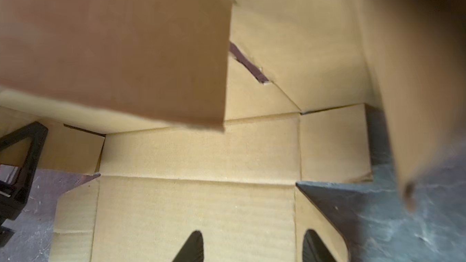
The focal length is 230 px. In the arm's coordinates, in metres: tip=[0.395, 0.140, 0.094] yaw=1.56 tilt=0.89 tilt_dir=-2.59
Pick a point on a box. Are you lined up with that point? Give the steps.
Box: pixel (215, 149)
Spot straight below the gripper: (308, 216)
Offset right in the picture: about -0.083 m
Offset up in the picture: about 0.047 m
Picture right, in the arm's axes = (cos(yaw), sin(yaw)) = (cos(1.56), sin(1.56)) = (0.011, 1.000)
Picture up, in the arm's axes = (-sin(yaw), cos(yaw)) = (-1.000, 0.011)
Move = offset right * picture right + offset up * picture up = -0.083 * (0.011, 1.000) + 0.047 * (-1.000, 0.011) = (-0.048, -0.082) m
New position = tip + move = (0.395, 0.140) + (-0.048, -0.082) = (0.347, 0.058) m
Length of the move = sqrt((-0.048)^2 + (-0.082)^2) = 0.095 m
Lined up (within 0.02 m)? 0.095 >= 0.02, so no
